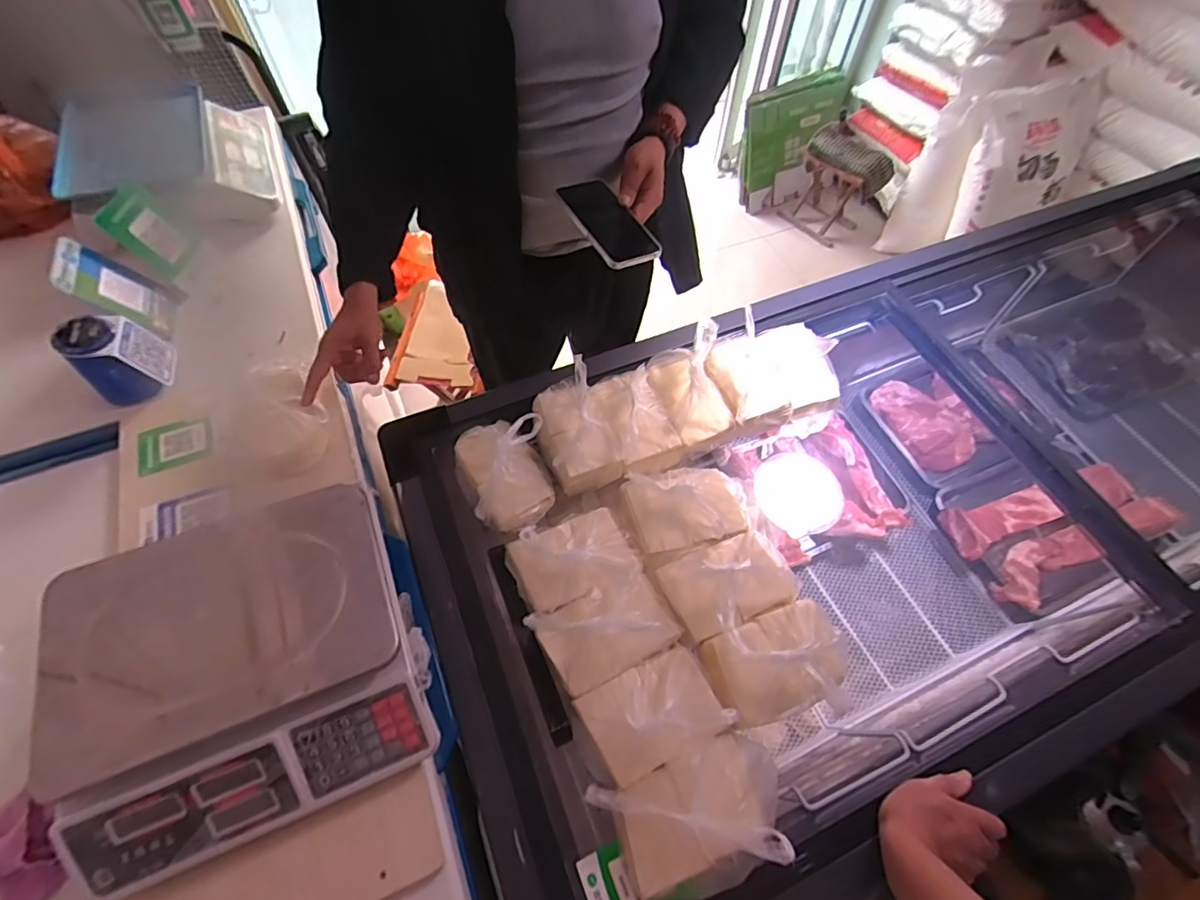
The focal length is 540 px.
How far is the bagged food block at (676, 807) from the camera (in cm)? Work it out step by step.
Endpoints: (623, 852), (777, 791)
True size ~ 18.0 cm
Size in the image = sqrt((777 - 623)**2 + (852 - 791)**2) = 166 px
Depth = focal length * true size / size in the image = 540 * 18.0 / 166 = 58.6 cm
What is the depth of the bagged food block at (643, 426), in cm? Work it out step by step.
Endpoints: (612, 376), (659, 472)
True size ~ 16.7 cm
Size in the image = sqrt((659 - 612)**2 + (472 - 376)**2) = 107 px
Depth = focal length * true size / size in the image = 540 * 16.7 / 107 = 84.3 cm
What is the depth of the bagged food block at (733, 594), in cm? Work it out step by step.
Endpoints: (671, 608), (782, 558)
True size ~ 15.7 cm
Size in the image = sqrt((782 - 671)**2 + (608 - 558)**2) = 122 px
Depth = focal length * true size / size in the image = 540 * 15.7 / 122 = 69.5 cm
